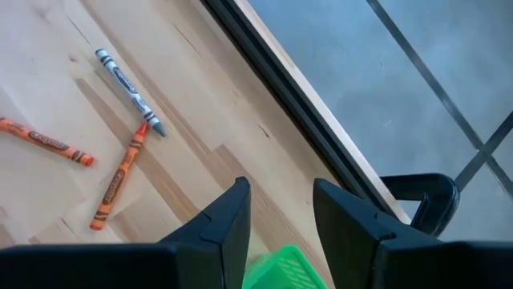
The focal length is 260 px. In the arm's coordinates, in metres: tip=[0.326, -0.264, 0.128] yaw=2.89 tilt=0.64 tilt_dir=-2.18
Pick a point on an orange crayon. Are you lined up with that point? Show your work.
Orange crayon: at (104, 209)
Going straight down, the gripper lands at: (235, 198)
Error right in the picture ~ -0.105 m
Error up in the picture ~ -0.010 m
Picture right, in the arm's axes = (cos(yaw), sin(yaw)) = (cos(2.89), sin(2.89)) = (-0.969, 0.249)
Picture up, in the arm's axes = (-sin(yaw), cos(yaw)) = (-0.249, -0.969)
Move = error right * picture right + error up * picture up = -0.105 * (-0.969, 0.249) + (-0.010) * (-0.249, -0.969) = (0.104, -0.016) m
New position = tip + move = (0.326, -0.264) + (0.104, -0.016) = (0.430, -0.280) m
Length of the move = sqrt(0.104**2 + (-0.016)**2) = 0.105 m
Lined up (within 0.02 m)? 0.105 >= 0.02, so no
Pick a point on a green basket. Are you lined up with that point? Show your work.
Green basket: at (282, 271)
Going straight down, the gripper lands at: (235, 198)
Error right in the picture ~ 0.044 m
Error up in the picture ~ -0.064 m
Picture right, in the arm's axes = (cos(yaw), sin(yaw)) = (cos(2.89), sin(2.89)) = (-0.969, 0.249)
Picture up, in the arm's axes = (-sin(yaw), cos(yaw)) = (-0.249, -0.969)
Move = error right * picture right + error up * picture up = 0.044 * (-0.969, 0.249) + (-0.064) * (-0.249, -0.969) = (-0.027, 0.073) m
New position = tip + move = (0.326, -0.264) + (-0.027, 0.073) = (0.299, -0.191) m
Length of the move = sqrt((-0.027)**2 + 0.073**2) = 0.078 m
Lined up (within 0.02 m)? 0.078 >= 0.02, so no
